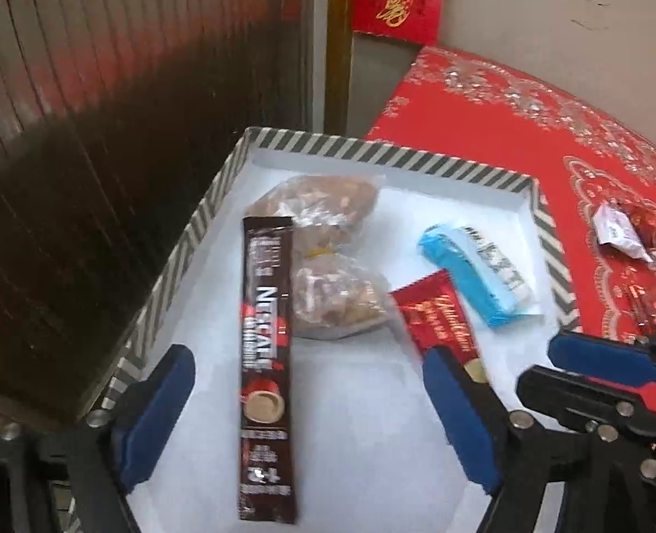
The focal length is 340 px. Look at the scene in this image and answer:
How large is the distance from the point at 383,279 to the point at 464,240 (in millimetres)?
62

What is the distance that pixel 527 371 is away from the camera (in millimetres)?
108

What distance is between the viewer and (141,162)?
303mm

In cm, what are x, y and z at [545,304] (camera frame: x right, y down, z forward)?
(13.9, 2.5, 18.3)

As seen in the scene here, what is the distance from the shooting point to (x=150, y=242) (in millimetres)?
359

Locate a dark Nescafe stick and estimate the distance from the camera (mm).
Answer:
(266, 367), 139 mm

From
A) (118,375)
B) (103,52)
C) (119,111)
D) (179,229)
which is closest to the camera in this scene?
(118,375)

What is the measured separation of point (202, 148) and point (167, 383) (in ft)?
1.236

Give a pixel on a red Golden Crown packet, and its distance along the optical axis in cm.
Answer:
[439, 321], 15.4 cm

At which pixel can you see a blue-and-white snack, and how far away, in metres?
(475,272), 0.179 metres

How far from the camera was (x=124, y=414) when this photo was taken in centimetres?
6.9

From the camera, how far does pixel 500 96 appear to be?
15.77 inches

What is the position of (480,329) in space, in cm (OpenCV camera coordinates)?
(8.9, 3.7, 18.0)

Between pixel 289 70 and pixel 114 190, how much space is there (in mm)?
395

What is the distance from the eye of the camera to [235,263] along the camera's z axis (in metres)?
0.194

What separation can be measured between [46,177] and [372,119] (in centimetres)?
68.8

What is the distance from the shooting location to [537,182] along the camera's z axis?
0.212 meters

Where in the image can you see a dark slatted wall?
[64,125]

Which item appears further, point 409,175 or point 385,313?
point 409,175

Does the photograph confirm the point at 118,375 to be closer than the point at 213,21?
Yes

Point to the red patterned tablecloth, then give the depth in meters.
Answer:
[505,109], 0.372 meters

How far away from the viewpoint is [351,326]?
0.522ft
